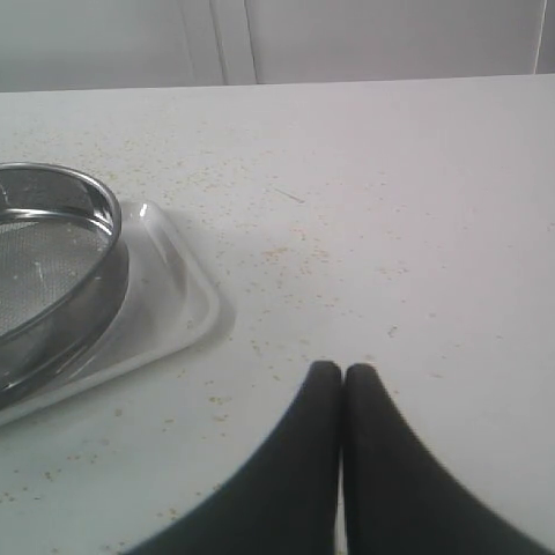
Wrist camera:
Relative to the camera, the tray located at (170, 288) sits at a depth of 39.4 cm.
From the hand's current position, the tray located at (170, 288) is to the left.
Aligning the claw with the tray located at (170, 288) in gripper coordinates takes 11.5 cm left and 8.7 cm down.
